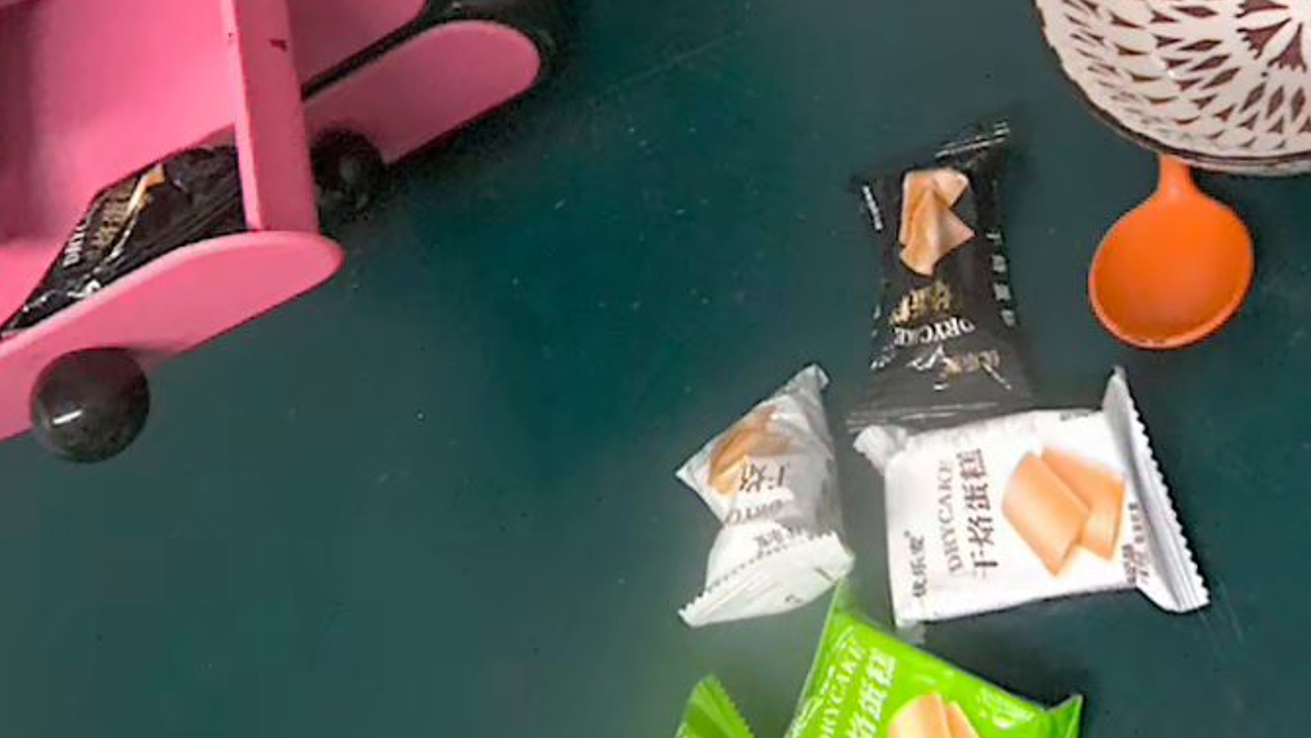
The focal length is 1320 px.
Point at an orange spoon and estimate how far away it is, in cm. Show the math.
Position in the image: (1167, 278)
Edge pixels: (1122, 338), (1220, 203)
Size in the image = sqrt((1220 - 1122)^2 + (338 - 203)^2) = 167 px
Real size: about 4.2 cm
Distance = focal length * real size / size in the image = 1320 * 4.2 / 167 = 33.2 cm
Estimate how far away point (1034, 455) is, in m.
0.350
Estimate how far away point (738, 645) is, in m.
0.382
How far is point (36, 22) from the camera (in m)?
0.448
